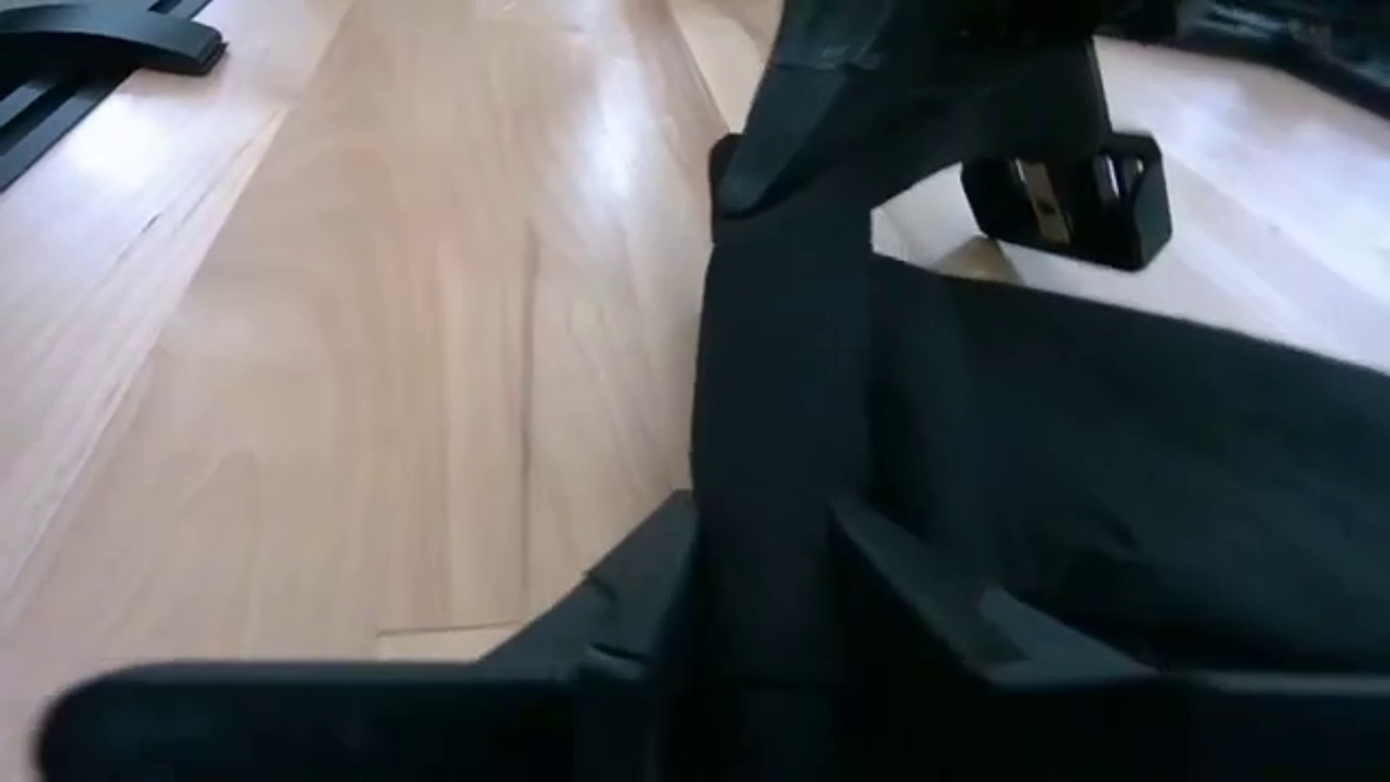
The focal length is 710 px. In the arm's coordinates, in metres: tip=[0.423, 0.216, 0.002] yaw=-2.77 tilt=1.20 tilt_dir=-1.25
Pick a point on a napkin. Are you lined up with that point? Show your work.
Napkin: pixel (774, 470)
Where the gripper would land if lowered vertically: (763, 514)
Offset right in the image ≈ 0.000 m
Offset up in the image ≈ 0.002 m
Image right, in the arm's axes = (cos(yaw), sin(yaw)) = (cos(-2.77), sin(-2.77)) = (-0.932, -0.363)
Image up, in the arm's axes = (-sin(yaw), cos(yaw)) = (0.363, -0.932)
Move = offset right * image right + offset up * image up = 0.000 * (-0.932, -0.363) + 0.002 * (0.363, -0.932) = (0.001, -0.002) m
Target = tip + move = (0.423, 0.216) + (0.001, -0.002) = (0.424, 0.214) m
Distance to move = sqrt(0.001^2 + (-0.002)^2) = 0.002 m
Lined up (within 0.02 m)? 0.002 < 0.02, so yes
